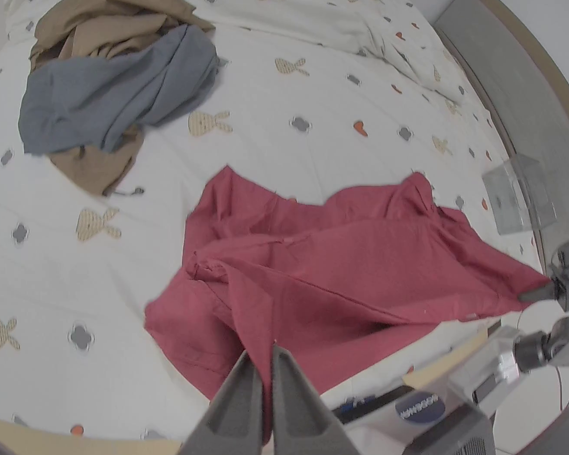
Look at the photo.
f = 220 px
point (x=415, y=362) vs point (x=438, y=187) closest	point (x=415, y=362)
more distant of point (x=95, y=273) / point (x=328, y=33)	point (x=328, y=33)
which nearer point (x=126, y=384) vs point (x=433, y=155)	point (x=126, y=384)
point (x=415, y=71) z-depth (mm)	574
